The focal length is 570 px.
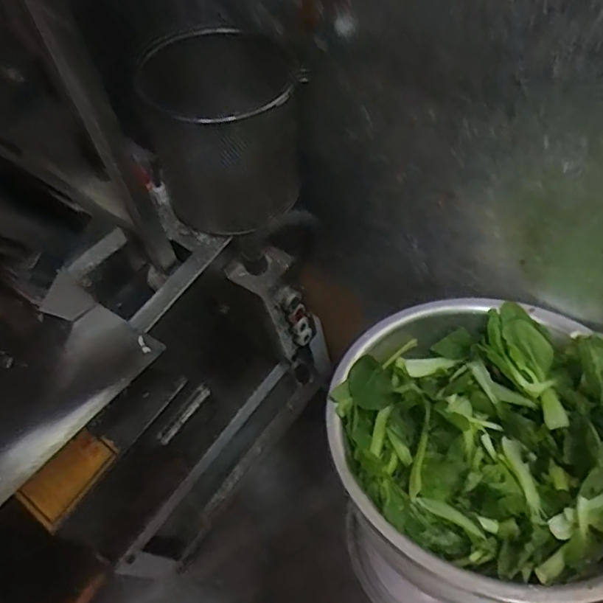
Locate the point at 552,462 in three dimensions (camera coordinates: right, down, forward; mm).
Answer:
(258, 165, 581)

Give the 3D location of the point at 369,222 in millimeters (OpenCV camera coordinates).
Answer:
(87, -100, 719)

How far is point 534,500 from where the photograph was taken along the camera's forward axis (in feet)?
1.81

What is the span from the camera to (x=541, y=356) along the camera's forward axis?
64.0cm

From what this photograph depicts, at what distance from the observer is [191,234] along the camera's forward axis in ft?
2.23

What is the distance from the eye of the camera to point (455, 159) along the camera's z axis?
60.4cm

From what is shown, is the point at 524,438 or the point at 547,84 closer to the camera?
the point at 547,84

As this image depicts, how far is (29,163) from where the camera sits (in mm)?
757

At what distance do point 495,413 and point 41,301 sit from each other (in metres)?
0.51

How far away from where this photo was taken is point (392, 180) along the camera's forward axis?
0.68m

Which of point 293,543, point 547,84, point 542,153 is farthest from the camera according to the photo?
point 293,543

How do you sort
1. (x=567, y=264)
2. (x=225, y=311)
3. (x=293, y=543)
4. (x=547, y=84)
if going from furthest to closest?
(x=293, y=543) → (x=225, y=311) → (x=567, y=264) → (x=547, y=84)

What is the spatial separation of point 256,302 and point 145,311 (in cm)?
16.7

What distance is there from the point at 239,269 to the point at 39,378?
261 millimetres

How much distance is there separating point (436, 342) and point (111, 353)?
384 mm

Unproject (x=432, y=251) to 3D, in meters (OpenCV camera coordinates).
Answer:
(0.169, -0.065, 0.731)

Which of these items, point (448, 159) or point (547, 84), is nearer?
point (547, 84)

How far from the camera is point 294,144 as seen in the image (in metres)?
0.68

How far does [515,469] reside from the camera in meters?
0.58

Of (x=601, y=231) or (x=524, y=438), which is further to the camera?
(x=524, y=438)

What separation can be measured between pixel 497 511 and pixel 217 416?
438 mm

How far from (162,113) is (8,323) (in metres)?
0.31

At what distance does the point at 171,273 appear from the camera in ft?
2.16
